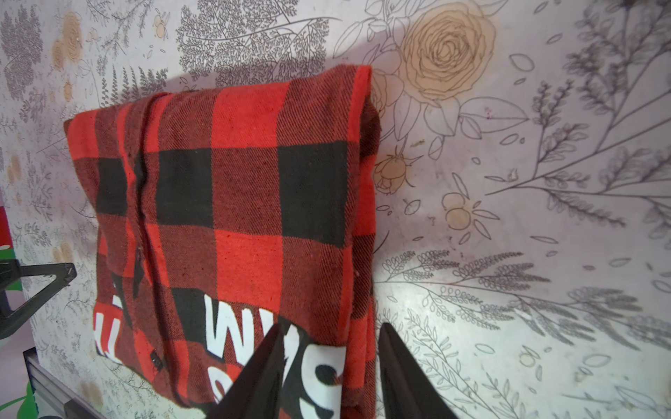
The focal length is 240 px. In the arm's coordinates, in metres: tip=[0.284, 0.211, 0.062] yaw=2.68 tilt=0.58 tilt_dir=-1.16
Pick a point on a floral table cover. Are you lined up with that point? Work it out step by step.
Floral table cover: at (520, 93)
Going straight down, the gripper lands at: (333, 332)
Gap right in the picture ≈ 0.067 m
Gap up in the picture ≈ 0.092 m
Picture right, in the arm's axes = (cos(yaw), sin(yaw)) = (cos(2.68), sin(2.68)) = (-0.895, 0.445)
Picture up, in the arm's axes = (-sin(yaw), cos(yaw)) = (-0.445, -0.895)
Move = gap right * picture right + gap up * picture up = 0.067 * (-0.895, 0.445) + 0.092 * (-0.445, -0.895) = (-0.101, -0.053) m
Target = tip + move = (0.284, 0.211) + (-0.101, -0.053) = (0.183, 0.158) m
Distance to move = sqrt((-0.101)^2 + (-0.053)^2) = 0.114 m
Lined up (within 0.02 m)? 0.114 >= 0.02, so no
